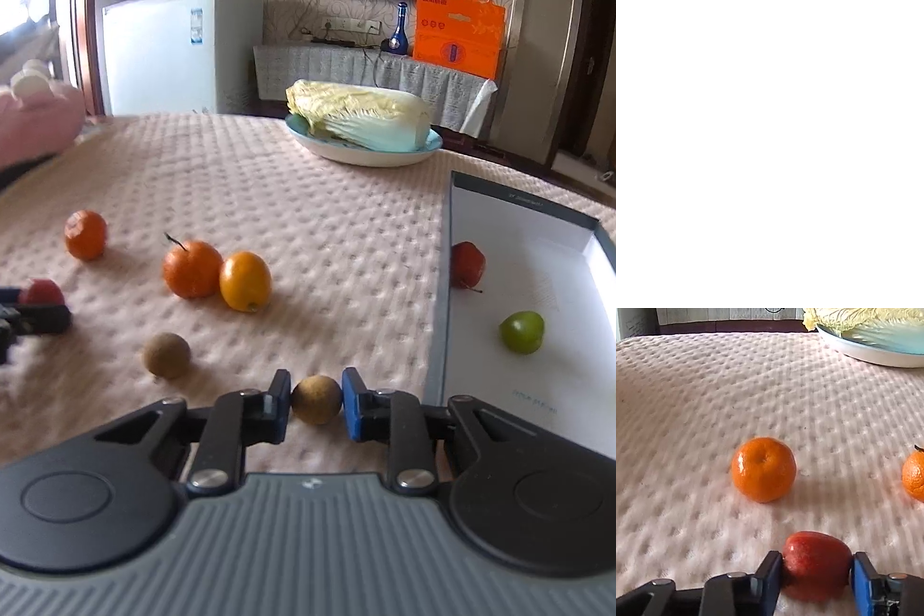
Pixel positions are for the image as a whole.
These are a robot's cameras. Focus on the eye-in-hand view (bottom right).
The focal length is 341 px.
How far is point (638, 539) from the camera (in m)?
0.18
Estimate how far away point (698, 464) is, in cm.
23.6
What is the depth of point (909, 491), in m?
0.22
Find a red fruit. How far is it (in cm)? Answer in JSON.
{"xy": [815, 570], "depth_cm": 13.8}
